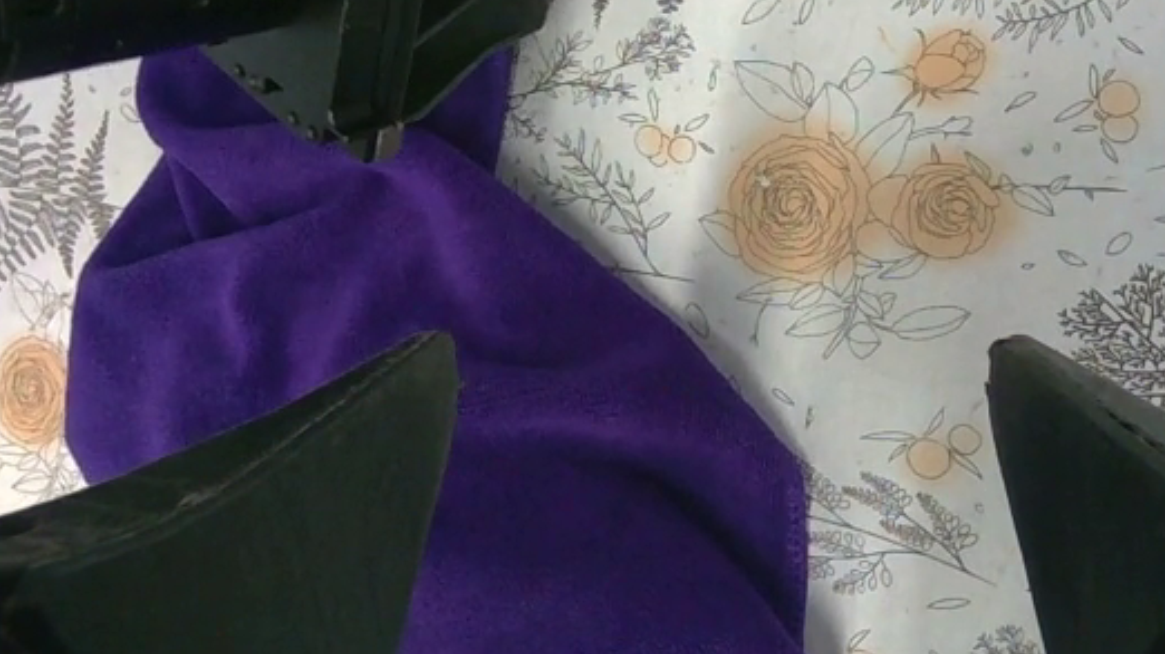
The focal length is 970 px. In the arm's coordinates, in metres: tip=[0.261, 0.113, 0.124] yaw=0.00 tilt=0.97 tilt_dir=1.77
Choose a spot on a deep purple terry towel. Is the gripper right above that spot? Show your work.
Deep purple terry towel: pixel (601, 643)
Spot straight below the gripper: (852, 323)
Offset right in the picture ≈ -0.054 m
Offset up in the picture ≈ -0.077 m
Picture right, in the arm's axes = (cos(yaw), sin(yaw)) = (cos(0.00), sin(0.00)) = (1.000, 0.000)
Picture up, in the arm's axes = (-sin(yaw), cos(yaw)) = (0.000, 1.000)
Move = offset right × picture right + offset up × picture up = -0.054 × (1.000, 0.000) + (-0.077) × (0.000, 1.000) = (-0.054, -0.077) m
New position = tip + move = (0.261, 0.113) + (-0.054, -0.077) = (0.207, 0.036) m
Distance to move = √((-0.054)² + (-0.077)²) = 0.094 m
Lined up (within 0.02 m)? 0.094 ≥ 0.02, so no
